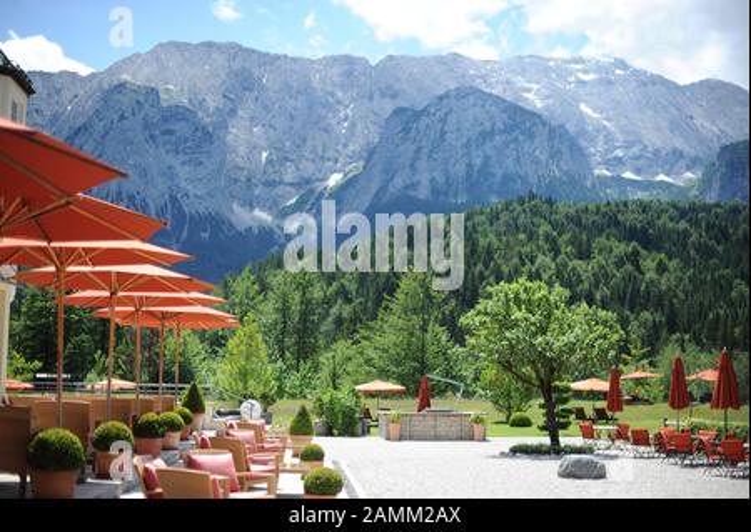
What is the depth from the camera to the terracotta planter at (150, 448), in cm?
1258.6
